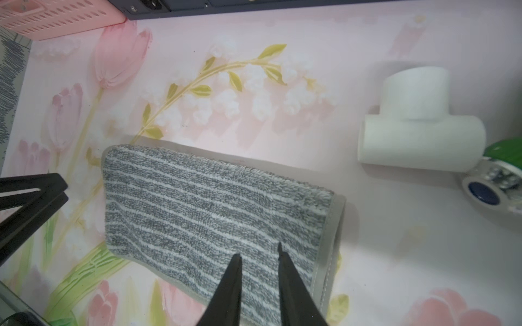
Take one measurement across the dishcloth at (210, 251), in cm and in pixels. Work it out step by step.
Physical span ~ 12.8 cm
Edges: (199, 301), (230, 163)
Span in pixels = sqrt((230 - 199)**2 + (301 - 163)**2) = 141 px
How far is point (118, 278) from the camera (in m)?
0.223
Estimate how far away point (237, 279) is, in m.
0.076
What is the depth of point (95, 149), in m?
0.261
